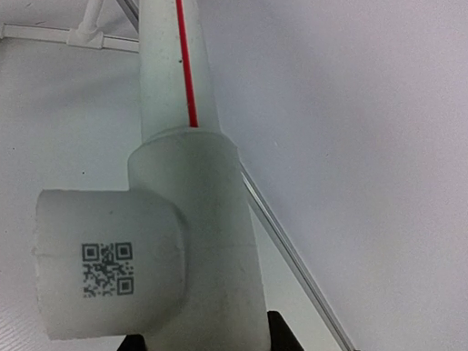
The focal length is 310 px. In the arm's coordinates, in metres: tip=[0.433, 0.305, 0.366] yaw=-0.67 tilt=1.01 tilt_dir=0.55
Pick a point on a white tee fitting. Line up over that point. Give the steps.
White tee fitting: at (201, 257)
Where the gripper would land: (87, 307)
Error right in the picture ≈ -0.022 m (measured in the arm's xy plane; from this camera angle, the point appears right of the landing spot)
Error up in the picture ≈ 0.017 m
Picture right, in the arm's axes = (cos(yaw), sin(yaw)) = (cos(-0.67), sin(-0.67)) = (0.784, -0.621)
Picture up, in the arm's axes = (-sin(yaw), cos(yaw)) = (0.621, 0.784)
Move = error right * picture right + error up * picture up = -0.022 * (0.784, -0.621) + 0.017 * (0.621, 0.784) = (-0.007, 0.027) m
Target = tip + move = (0.433, 0.305) + (-0.007, 0.027) = (0.426, 0.332) m
Length of the move = sqrt((-0.007)^2 + 0.027^2) = 0.028 m
Lined up before the move (within 0.02 m)? 0.028 >= 0.02, so no
